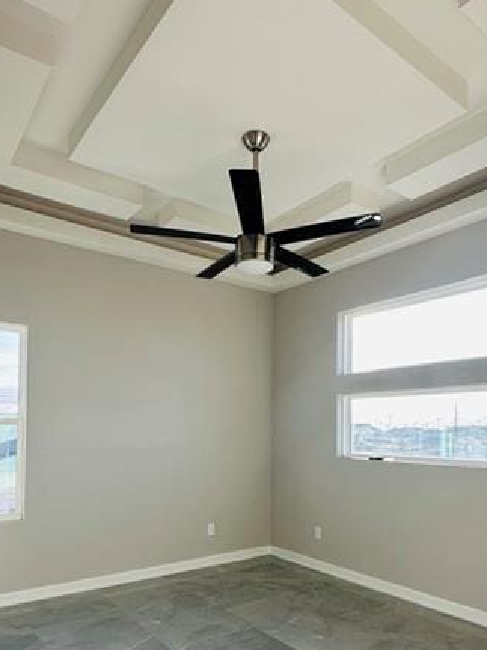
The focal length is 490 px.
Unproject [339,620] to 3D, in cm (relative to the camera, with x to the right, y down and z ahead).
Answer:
(71, 218, 321)

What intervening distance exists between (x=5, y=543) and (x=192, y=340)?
248 cm

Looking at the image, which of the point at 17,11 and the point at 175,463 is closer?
the point at 17,11

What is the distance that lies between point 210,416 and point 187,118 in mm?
2868

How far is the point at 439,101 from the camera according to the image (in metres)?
2.76

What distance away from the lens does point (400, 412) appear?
4206mm

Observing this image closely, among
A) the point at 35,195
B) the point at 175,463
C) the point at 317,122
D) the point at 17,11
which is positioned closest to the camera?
the point at 17,11

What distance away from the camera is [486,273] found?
3732 mm

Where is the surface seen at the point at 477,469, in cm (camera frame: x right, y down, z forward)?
(174, 109, 347)

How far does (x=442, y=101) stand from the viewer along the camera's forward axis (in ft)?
9.03

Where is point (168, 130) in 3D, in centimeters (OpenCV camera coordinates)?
(-43, -105, 303)

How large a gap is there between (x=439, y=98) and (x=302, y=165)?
912 mm

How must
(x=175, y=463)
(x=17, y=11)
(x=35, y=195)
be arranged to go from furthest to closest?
(x=175, y=463) → (x=35, y=195) → (x=17, y=11)

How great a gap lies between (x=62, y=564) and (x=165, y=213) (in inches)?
118

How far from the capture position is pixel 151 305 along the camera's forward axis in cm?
474

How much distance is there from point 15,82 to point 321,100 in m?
1.50

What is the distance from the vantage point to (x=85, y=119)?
3.06 metres

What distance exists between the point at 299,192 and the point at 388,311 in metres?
1.47

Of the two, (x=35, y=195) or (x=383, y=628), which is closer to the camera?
(x=383, y=628)

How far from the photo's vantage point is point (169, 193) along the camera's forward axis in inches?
148

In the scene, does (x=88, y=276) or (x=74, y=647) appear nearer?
(x=74, y=647)

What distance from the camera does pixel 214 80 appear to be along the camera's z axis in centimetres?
261

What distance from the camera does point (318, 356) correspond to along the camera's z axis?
497 centimetres
